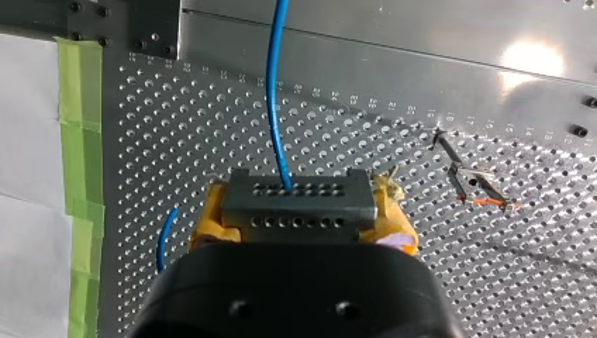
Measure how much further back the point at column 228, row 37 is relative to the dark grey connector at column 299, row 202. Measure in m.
0.312 metres
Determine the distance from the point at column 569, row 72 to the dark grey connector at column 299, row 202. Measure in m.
0.400 metres
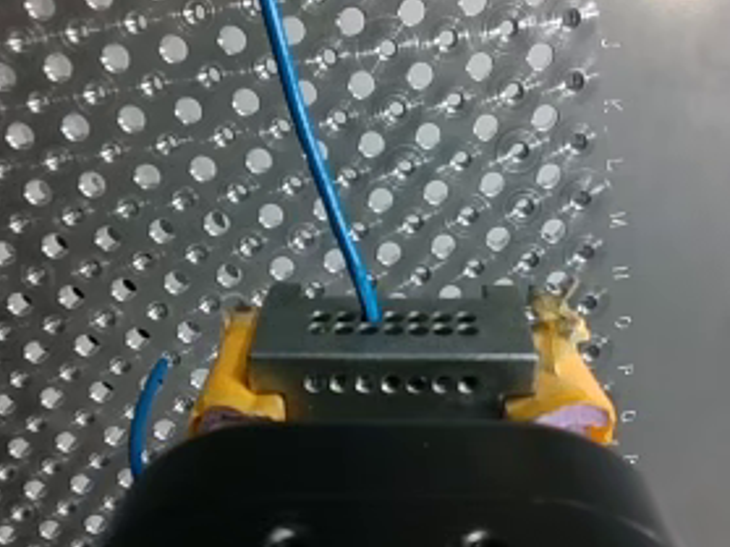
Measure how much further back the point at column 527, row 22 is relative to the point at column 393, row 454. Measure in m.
0.175 metres
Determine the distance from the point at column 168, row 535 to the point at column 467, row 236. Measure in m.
0.219 metres
